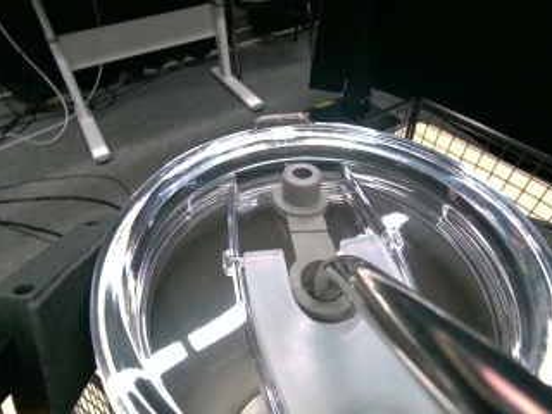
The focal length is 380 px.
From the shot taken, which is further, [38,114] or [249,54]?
[249,54]

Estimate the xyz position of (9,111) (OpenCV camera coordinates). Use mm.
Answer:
(-1323, -476, 1852)

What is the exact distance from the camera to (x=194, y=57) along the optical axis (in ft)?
7.363

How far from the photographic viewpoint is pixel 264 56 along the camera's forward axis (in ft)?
7.436

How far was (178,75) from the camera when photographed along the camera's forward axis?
2133 millimetres

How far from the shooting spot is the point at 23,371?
61 millimetres

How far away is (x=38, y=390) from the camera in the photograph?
0.201 ft

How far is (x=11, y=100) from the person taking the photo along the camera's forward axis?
1.868 m

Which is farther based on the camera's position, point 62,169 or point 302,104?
point 302,104

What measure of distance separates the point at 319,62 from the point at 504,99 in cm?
83.9

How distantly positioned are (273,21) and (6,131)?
5.334 feet

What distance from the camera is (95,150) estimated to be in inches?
61.57

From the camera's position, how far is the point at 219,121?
1.773 metres

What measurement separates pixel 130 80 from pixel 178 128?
1.941 feet

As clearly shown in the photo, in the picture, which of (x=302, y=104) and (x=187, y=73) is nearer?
(x=302, y=104)

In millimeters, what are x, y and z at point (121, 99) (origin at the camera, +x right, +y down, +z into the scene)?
(-800, -560, 1941)

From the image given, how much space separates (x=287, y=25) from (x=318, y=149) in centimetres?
259.4
